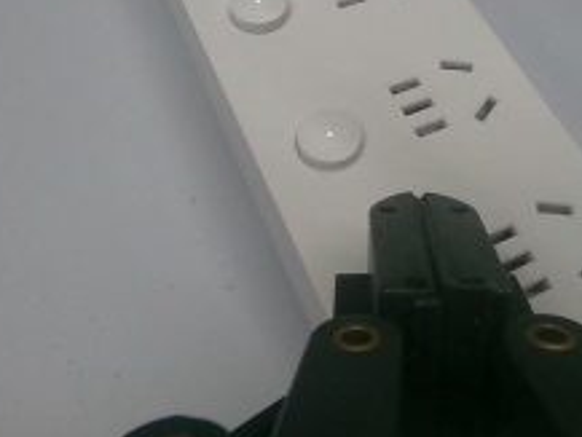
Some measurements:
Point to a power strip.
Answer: (419, 87)
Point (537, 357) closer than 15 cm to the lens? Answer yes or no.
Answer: Yes
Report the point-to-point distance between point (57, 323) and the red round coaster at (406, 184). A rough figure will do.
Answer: I can't see the red round coaster here.
